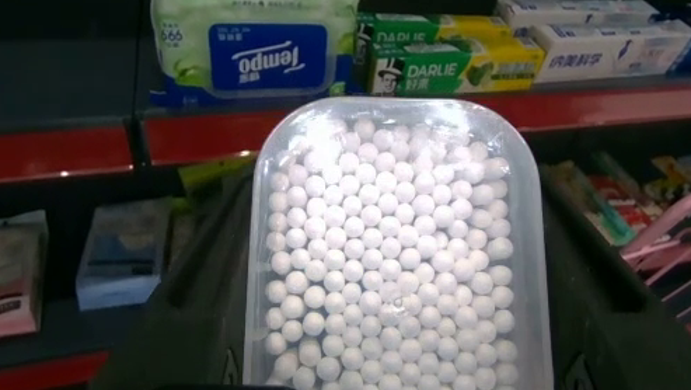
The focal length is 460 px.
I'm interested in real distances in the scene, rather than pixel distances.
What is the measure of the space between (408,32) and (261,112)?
0.583ft

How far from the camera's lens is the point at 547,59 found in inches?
19.21

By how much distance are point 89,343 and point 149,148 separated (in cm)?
42.3

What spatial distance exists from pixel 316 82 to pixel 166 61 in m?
0.124

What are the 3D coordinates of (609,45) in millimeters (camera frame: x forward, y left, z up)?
(502, -290, 165)

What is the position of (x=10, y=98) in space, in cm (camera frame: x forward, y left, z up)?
(39.4, 28.8, 8.3)

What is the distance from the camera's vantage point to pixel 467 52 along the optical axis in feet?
1.462

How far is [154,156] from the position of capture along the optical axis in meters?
0.404

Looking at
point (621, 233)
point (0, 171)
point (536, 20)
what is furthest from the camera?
point (621, 233)

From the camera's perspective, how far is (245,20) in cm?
35.7

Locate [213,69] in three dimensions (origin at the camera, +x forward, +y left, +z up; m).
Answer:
(0.375, 0.109, 0.103)

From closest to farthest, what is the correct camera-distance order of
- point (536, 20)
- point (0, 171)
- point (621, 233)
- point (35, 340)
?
point (0, 171), point (536, 20), point (35, 340), point (621, 233)

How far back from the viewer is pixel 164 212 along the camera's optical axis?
0.793m

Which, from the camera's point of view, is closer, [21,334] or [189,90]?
[189,90]

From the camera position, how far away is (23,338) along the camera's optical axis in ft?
2.187

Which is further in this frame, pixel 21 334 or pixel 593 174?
pixel 593 174

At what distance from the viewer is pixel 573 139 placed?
1031mm

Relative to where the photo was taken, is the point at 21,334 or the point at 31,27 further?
the point at 21,334

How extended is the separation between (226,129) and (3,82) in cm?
20.4

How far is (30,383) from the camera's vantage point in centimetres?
66.6

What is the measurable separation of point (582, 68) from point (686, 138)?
0.819m

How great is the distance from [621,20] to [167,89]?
528mm

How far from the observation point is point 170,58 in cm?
36.8
